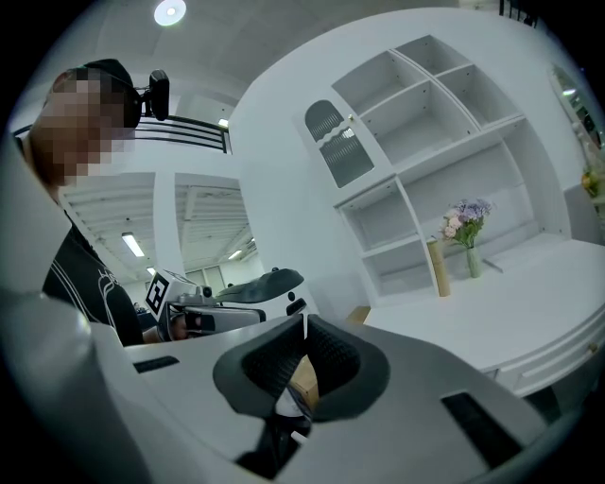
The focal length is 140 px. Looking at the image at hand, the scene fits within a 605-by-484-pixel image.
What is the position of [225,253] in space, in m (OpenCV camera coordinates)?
(-2.918, 0.442, 4.944)

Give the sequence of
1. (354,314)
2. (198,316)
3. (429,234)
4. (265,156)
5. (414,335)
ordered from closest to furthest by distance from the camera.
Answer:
(198,316), (414,335), (429,234), (354,314), (265,156)

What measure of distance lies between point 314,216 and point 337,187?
1.477 feet

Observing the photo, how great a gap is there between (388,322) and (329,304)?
67.9cm

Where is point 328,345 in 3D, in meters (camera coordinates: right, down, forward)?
(0.016, 0.064, 0.077)

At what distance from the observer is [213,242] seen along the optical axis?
12.270ft

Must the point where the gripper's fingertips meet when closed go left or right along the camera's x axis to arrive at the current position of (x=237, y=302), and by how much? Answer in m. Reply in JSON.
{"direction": "left", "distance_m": 0.329}

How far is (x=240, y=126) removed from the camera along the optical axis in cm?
163.5

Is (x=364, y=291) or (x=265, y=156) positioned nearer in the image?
(x=364, y=291)

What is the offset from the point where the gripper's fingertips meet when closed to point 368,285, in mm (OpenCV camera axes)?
(321, 160, 532)

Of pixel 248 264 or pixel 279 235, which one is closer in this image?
pixel 279 235

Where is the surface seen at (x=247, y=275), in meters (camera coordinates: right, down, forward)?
(-2.331, 1.396, 5.612)

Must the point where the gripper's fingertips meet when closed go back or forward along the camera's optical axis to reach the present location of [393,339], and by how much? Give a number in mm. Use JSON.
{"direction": "back", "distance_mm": 47}

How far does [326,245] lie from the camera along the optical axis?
104.7 cm

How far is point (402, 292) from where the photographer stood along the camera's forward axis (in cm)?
60.8

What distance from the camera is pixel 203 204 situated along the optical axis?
214.6cm

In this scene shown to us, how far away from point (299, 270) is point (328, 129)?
3.457 ft

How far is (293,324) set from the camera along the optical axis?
92mm

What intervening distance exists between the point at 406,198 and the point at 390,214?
0.861 ft

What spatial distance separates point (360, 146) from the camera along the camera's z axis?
540 millimetres

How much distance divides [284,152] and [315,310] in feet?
4.42

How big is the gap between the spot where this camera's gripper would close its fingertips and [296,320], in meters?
0.01

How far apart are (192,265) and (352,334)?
5951mm

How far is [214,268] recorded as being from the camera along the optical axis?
17.157 feet

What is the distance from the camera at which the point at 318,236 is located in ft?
3.55

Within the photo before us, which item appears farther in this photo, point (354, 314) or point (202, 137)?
point (202, 137)

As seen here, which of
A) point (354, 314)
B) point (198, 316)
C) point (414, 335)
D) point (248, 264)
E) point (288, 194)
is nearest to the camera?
point (198, 316)
